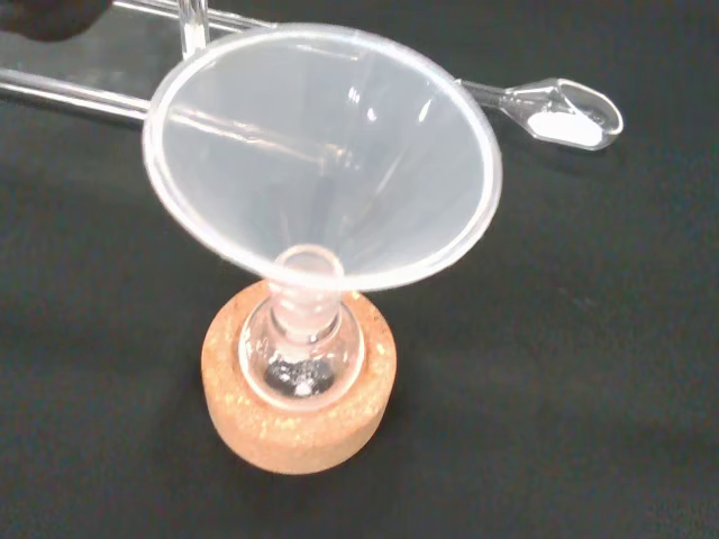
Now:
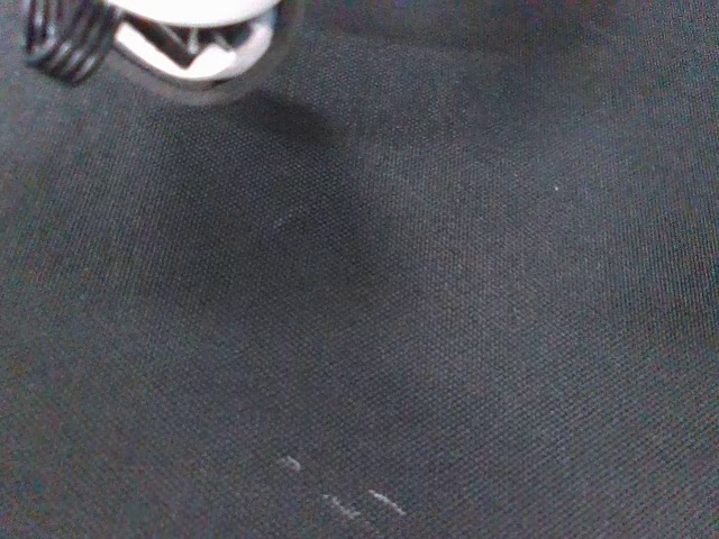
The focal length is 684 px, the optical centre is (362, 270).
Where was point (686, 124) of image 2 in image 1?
[685, 210]
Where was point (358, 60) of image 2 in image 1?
[569, 179]
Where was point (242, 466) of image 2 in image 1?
[550, 290]
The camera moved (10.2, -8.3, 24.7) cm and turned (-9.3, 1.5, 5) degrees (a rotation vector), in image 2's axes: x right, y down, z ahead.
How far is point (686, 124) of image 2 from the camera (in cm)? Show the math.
Match in image 1: (685, 210)
Lens distortion: small
Without the rotation = (685, 210) rotated by (9.3, -1.5, -5) degrees = (662, 69)
Disparity in y = 69 - 124 = -55 px
Pixels from centre = 69 - 270 = -201 px
Depth = (focal length * move down - pixels from centre * move ahead) / disparity = (684 * (-8.3) - (-201) * 24.7) / (-55) = (-5677.2 - (-4964.7)) / (-55) = -712.5 / (-55) = 13.0 cm
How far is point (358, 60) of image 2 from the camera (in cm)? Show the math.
Match in image 1: (569, 179)
Lens distortion: small
Without the rotation = (569, 179) rotated by (9.3, -1.5, -5) degrees = (543, 46)
Disparity in x = 543 - 358 = 185 px
Pixels from centre = 543 - 362 = 181 px
Depth = (focal length * move right - pixels from centre * move ahead) / disparity = (684 * 10.2 - 181 * 24.7) / 185 = (6976.8 - 4470.7) / 185 = 2506.1 / 185 = 13.5 cm
